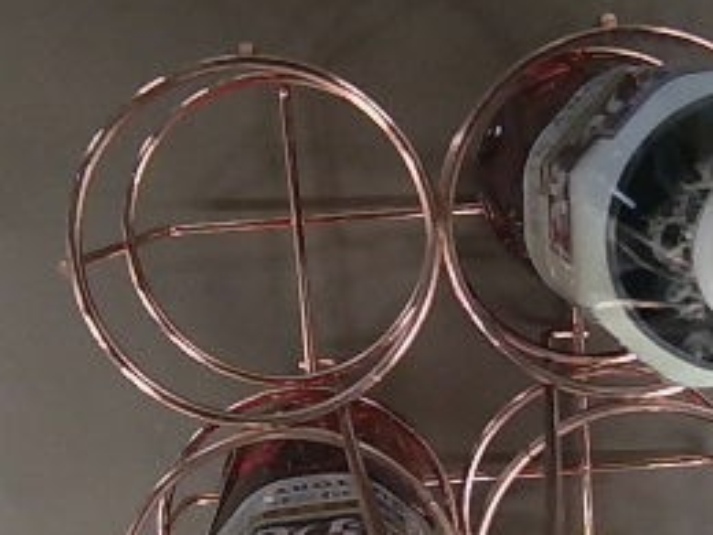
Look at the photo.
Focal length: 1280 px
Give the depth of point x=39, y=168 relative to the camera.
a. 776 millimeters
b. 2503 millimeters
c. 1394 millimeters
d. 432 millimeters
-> d
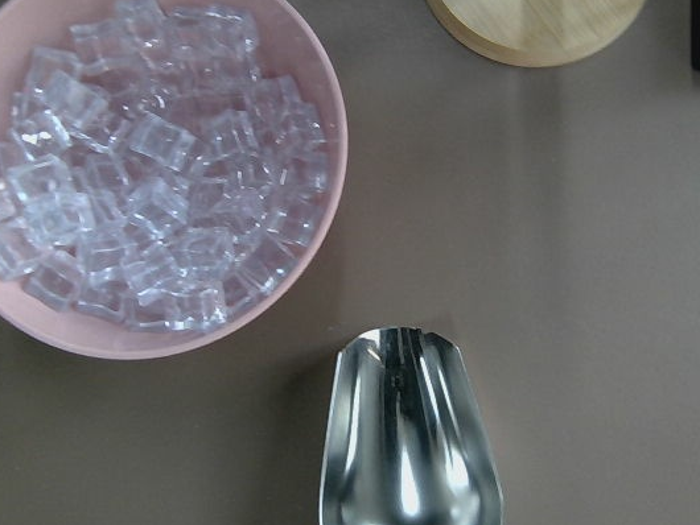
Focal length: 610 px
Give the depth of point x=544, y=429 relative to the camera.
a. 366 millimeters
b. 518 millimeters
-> a
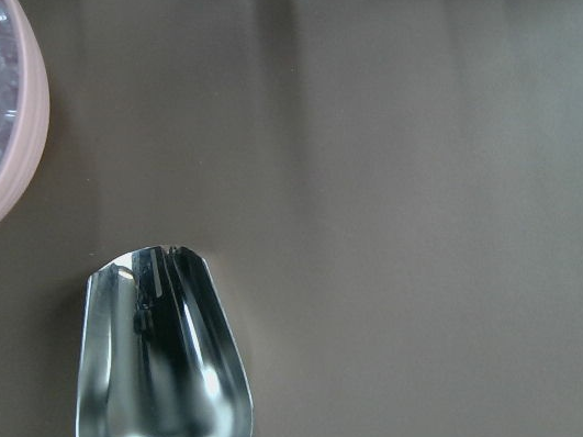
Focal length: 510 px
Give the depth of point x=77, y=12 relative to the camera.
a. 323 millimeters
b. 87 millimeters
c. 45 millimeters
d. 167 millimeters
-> a
